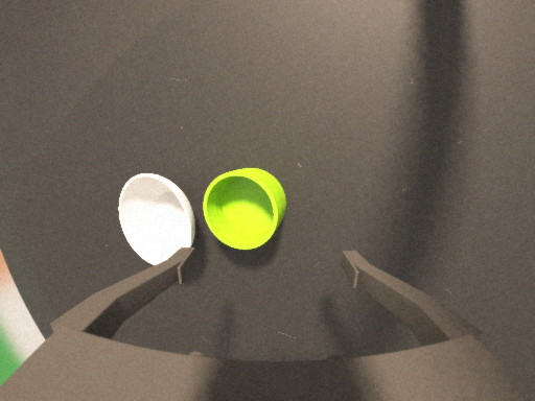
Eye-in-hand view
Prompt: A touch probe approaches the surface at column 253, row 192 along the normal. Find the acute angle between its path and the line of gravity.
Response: Roughly 0 deg.

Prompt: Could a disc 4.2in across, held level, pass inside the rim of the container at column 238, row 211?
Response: No.

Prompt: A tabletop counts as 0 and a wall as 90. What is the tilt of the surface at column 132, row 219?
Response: Roughly 63 deg.

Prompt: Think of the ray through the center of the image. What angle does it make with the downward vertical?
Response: Roughly 22 deg.

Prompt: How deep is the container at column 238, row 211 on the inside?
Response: Roughly 1.0in.

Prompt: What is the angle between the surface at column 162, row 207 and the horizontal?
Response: Roughly 0 deg.

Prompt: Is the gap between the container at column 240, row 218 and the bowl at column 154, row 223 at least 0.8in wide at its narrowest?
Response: No.

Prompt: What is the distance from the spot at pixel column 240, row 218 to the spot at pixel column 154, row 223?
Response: Roughly 4.1in.

